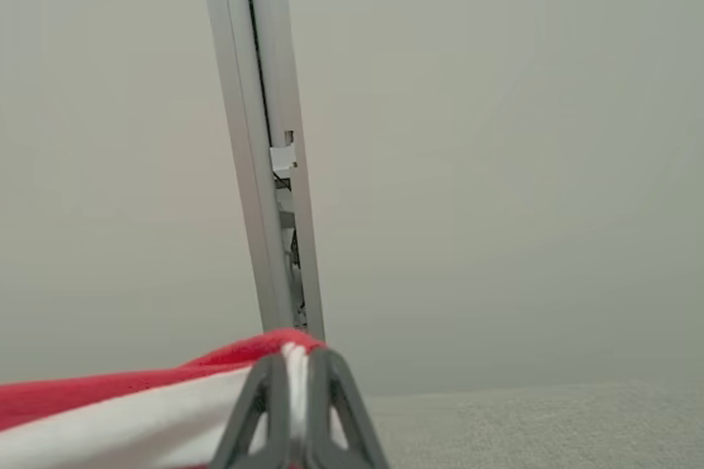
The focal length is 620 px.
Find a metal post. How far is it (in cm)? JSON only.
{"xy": [255, 100], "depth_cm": 60.2}
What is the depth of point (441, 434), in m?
0.349
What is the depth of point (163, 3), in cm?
57.0
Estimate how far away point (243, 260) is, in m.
0.659
